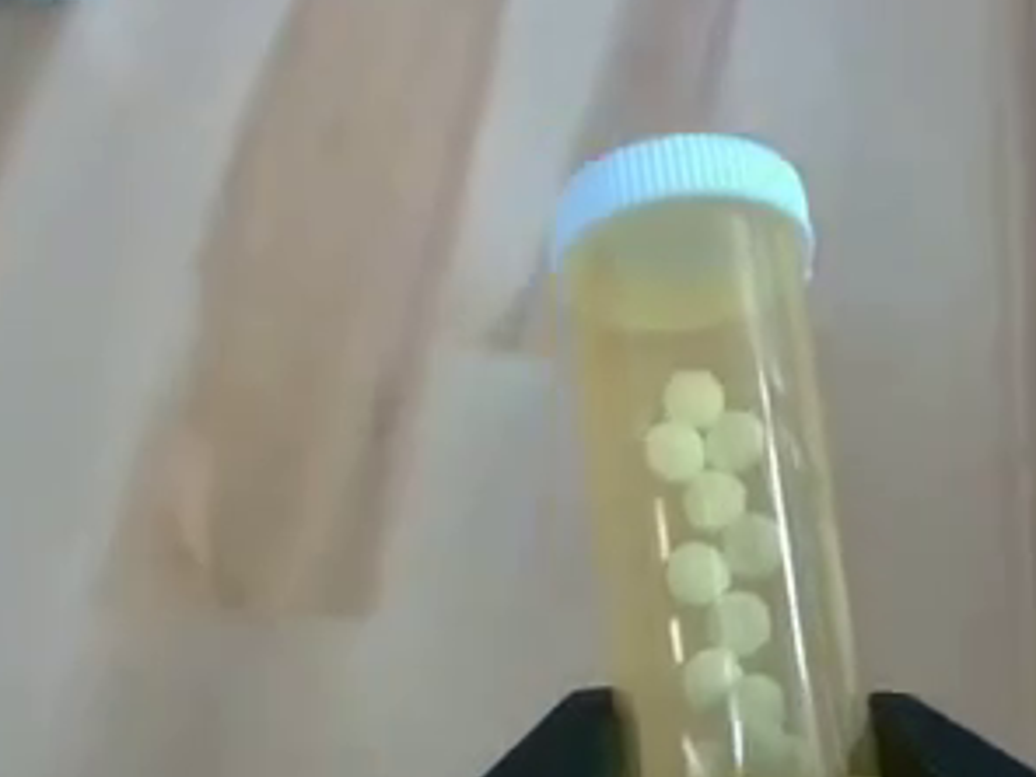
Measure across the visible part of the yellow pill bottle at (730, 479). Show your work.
Real span ≈ 2.1 cm
Endpoints: (593, 496), (829, 467)
Span in pixels = √((829 − 593)² + (496 − 467)²) = 238 px
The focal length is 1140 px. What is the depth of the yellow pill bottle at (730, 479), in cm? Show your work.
Depth = focal length × real span / span in pixels = 1140 × 2.1 / 238 = 10.1 cm
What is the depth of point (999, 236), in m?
0.189
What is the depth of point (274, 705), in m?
0.162
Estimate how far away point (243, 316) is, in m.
0.189
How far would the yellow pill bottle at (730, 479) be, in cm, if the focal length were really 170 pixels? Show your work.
Depth = focal length × real span / span in pixels = 170 × 2.1 / 238 = 1.5 cm
